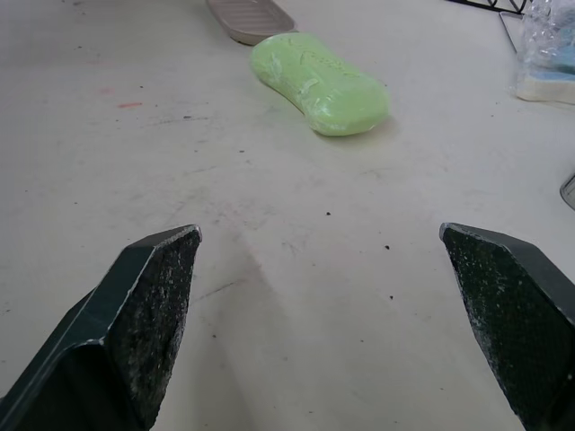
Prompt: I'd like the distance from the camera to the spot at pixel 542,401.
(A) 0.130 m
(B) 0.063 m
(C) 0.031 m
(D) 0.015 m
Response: B

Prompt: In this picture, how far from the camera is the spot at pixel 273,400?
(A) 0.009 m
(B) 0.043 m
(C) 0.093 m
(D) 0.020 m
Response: C

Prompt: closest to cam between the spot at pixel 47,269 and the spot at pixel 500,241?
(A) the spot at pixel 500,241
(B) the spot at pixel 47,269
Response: A

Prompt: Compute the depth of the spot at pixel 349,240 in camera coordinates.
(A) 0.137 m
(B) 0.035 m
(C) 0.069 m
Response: A

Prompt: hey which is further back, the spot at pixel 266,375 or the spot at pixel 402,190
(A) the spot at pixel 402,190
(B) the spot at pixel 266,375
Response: A

